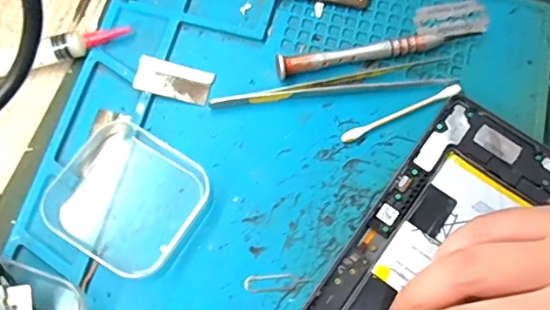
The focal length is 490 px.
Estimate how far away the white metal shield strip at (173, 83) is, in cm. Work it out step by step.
Edges: (135, 72), (209, 91)
Real size across the view ≈ 4.1 cm
Apparent size = √((209 - 135)² + (91 - 72)²) = 76 px
Depth = focal length · real size / apparent size = 490 · 4.1 / 76 = 26.4 cm
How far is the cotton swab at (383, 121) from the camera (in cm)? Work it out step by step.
Edges: (341, 141), (460, 86)
Real size across the view ≈ 7.0 cm
Apparent size = √((460 - 341)² + (141 - 86)²) = 131 px
Depth = focal length · real size / apparent size = 490 · 7.0 / 131 = 26.2 cm
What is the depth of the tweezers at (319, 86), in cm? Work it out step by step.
Edges: (208, 105), (452, 80)
Real size across the view ≈ 13.4 cm
Apparent size = √((452 - 208)² + (105 - 80)²) = 245 px
Depth = focal length · real size / apparent size = 490 · 13.4 / 245 = 26.8 cm
